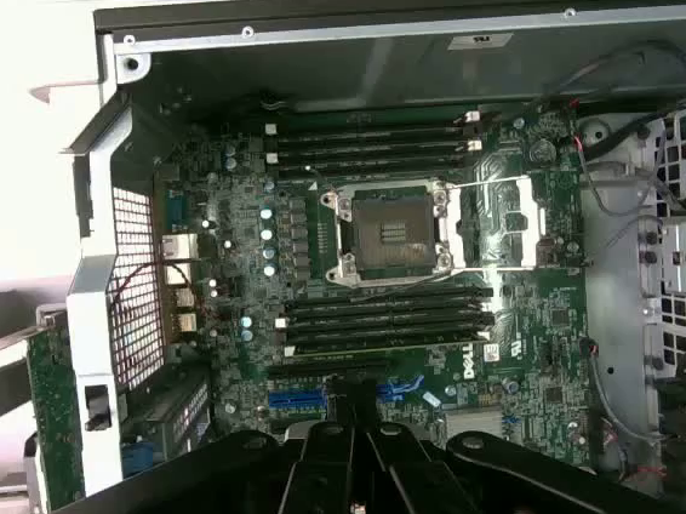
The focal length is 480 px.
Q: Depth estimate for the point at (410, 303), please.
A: 35.5 cm from the camera.
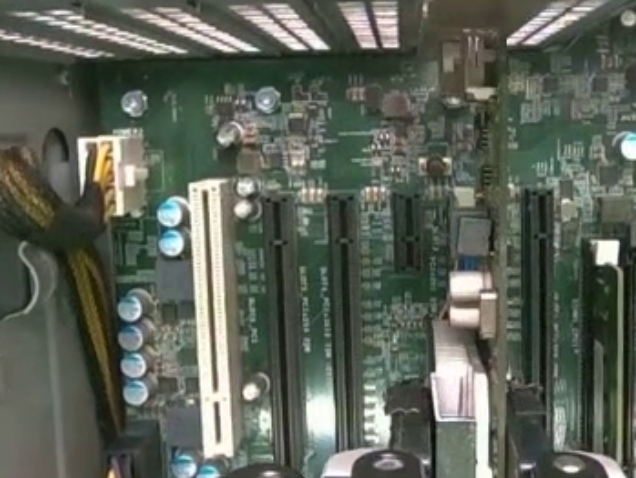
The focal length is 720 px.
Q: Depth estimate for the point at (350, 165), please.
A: 22.8 cm from the camera.
